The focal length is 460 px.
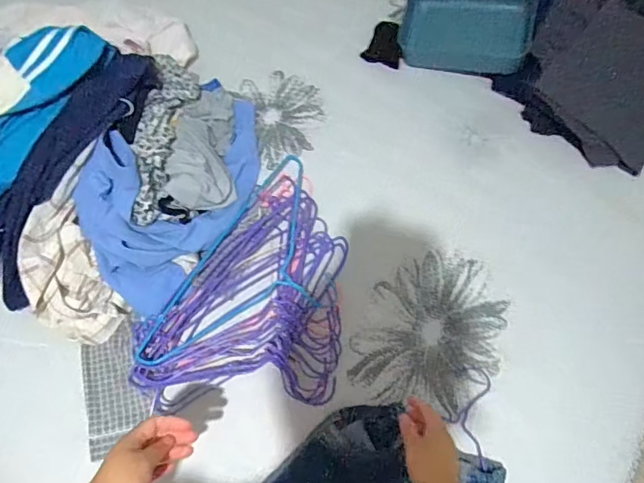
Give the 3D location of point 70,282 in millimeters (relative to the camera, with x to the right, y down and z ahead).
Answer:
(-396, 65, 732)

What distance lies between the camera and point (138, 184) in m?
0.70

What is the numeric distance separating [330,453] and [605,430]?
46.3cm

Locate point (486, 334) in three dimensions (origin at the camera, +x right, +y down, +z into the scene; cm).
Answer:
(28.3, 15.9, 79.9)

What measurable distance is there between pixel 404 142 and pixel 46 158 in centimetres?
65.2

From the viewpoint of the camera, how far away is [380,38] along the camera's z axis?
0.96m

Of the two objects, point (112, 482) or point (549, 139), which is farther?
point (549, 139)

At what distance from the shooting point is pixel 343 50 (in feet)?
3.15

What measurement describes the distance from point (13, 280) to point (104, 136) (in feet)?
0.88

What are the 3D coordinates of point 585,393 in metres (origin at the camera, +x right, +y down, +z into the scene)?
(0.470, 0.271, 0.830)

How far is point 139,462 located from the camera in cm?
47.7

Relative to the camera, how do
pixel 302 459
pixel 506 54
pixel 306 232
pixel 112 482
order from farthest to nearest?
pixel 506 54
pixel 306 232
pixel 302 459
pixel 112 482

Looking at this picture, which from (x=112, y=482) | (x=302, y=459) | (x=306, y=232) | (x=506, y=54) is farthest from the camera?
(x=506, y=54)

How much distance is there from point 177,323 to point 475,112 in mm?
714

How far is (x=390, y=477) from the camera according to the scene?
68.7 centimetres

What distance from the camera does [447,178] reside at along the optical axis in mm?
962

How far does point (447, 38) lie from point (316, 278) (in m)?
0.57

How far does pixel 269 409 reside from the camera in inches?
29.53

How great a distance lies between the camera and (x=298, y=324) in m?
0.76

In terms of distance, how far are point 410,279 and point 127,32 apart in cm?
68.9

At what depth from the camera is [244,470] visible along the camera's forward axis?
72.7 cm

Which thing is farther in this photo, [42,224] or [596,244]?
[596,244]

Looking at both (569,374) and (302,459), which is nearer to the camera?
(302,459)
